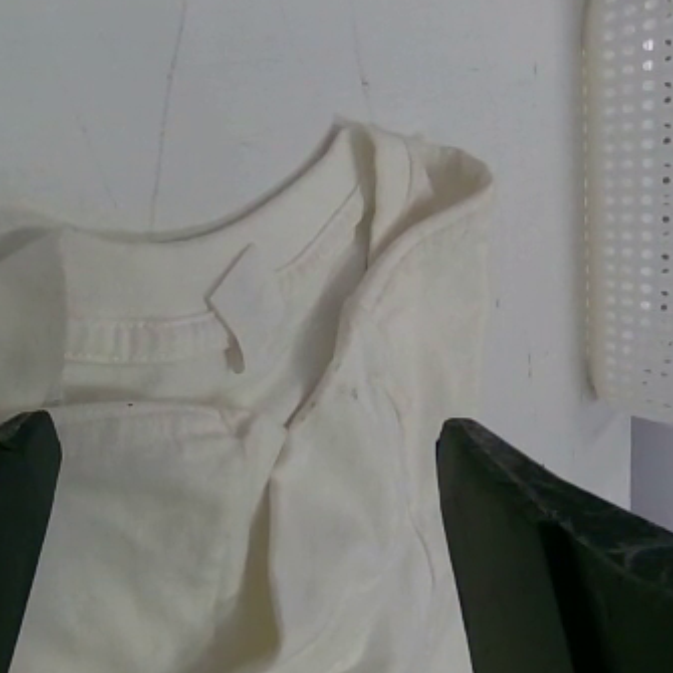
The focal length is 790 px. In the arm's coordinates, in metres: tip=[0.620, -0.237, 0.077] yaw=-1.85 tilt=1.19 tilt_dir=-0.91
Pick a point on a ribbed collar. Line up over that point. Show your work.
Ribbed collar: pixel (246, 288)
Spot straight below the gripper: (109, 419)
Gap right in the image ≈ 0.050 m
Gap up in the image ≈ 0.029 m
Image right, in the arm's axes = (cos(yaw), sin(yaw)) = (cos(-1.85), sin(-1.85)) = (-0.276, -0.961)
Image up, in the arm's axes = (-sin(yaw), cos(yaw)) = (0.961, -0.276)
Move = gap right · image right + gap up · image up = 0.050 · (-0.276, -0.961) + 0.029 · (0.961, -0.276) = (0.014, -0.056) m
Target = tip + move = (0.620, -0.237) + (0.014, -0.056) = (0.634, -0.293) m
Length of the move = √(0.014² + (-0.056)²) = 0.058 m
Lined up before the move (within 0.02 m)? 0.058 ≥ 0.02, so no
